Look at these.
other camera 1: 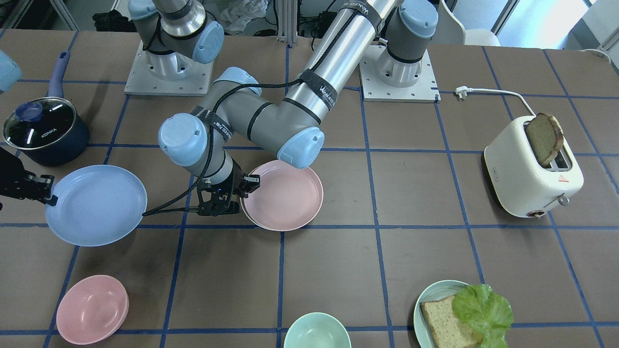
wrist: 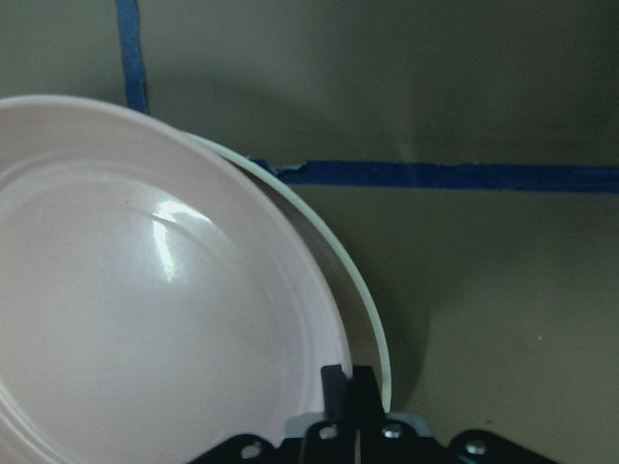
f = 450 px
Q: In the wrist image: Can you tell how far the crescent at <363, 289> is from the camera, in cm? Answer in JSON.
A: {"estimate_cm": 17.2}
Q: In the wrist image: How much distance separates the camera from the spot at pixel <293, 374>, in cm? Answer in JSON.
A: {"estimate_cm": 17.9}
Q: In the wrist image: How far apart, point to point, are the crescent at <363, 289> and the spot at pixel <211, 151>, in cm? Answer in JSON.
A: {"estimate_cm": 7.6}
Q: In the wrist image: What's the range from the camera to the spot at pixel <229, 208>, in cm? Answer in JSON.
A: {"estimate_cm": 16.3}
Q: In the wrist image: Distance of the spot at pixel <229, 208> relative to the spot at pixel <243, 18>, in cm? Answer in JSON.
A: {"estimate_cm": 7.2}
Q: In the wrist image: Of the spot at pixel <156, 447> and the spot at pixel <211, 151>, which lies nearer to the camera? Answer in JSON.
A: {"estimate": "spot at pixel <211, 151>"}
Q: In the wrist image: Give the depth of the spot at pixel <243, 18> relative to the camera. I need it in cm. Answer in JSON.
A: {"estimate_cm": 16.8}
